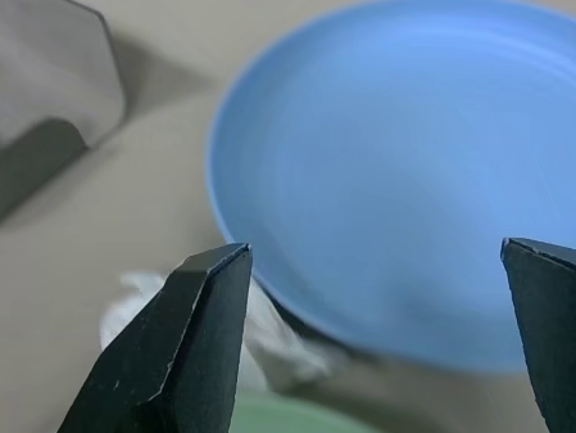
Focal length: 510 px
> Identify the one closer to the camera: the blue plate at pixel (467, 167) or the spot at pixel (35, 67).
The blue plate at pixel (467, 167) is the nearer one.
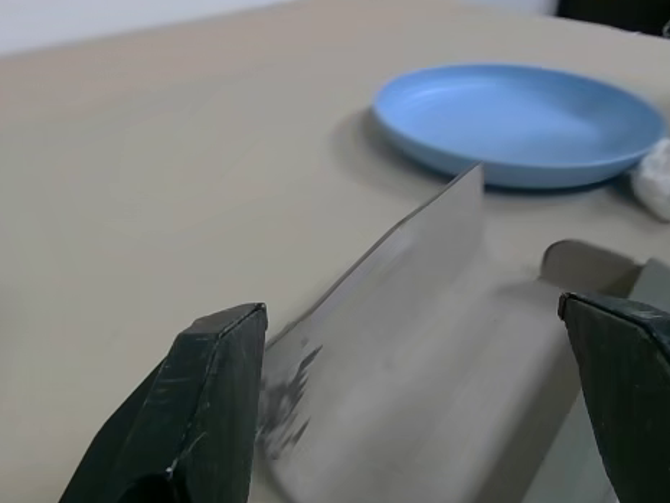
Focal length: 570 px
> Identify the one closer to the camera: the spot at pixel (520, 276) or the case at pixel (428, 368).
The case at pixel (428, 368) is the nearer one.
